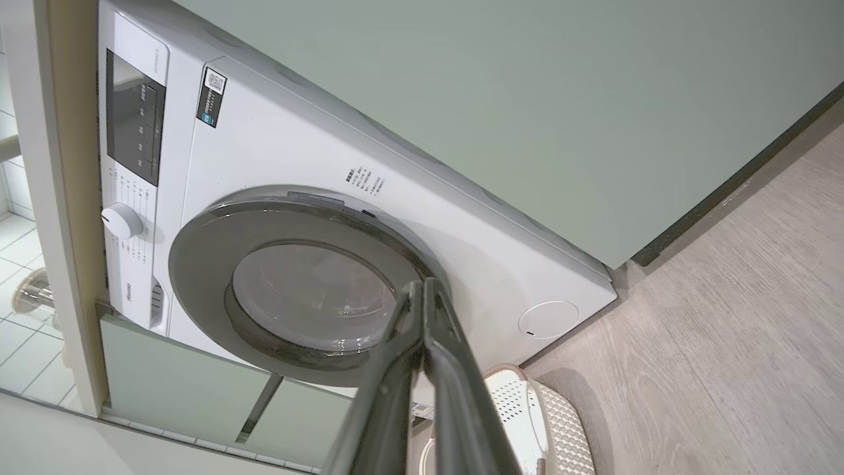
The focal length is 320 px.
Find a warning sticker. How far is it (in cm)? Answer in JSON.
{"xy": [215, 80], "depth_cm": 36.5}
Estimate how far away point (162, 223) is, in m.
0.50
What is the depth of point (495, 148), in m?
0.41
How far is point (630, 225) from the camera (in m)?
0.48
